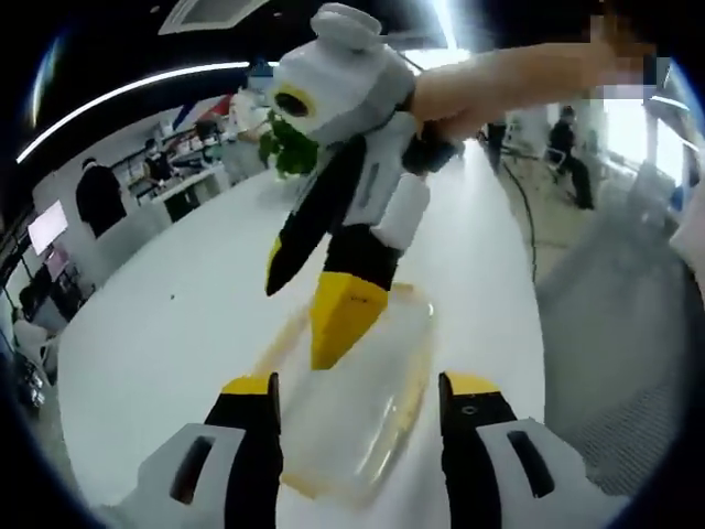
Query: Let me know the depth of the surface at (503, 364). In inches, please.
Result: around 7.6 inches
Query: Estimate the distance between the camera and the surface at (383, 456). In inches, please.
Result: around 5.7 inches
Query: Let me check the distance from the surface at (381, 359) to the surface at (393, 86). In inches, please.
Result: around 9.1 inches
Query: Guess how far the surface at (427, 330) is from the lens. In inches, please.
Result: around 9.7 inches
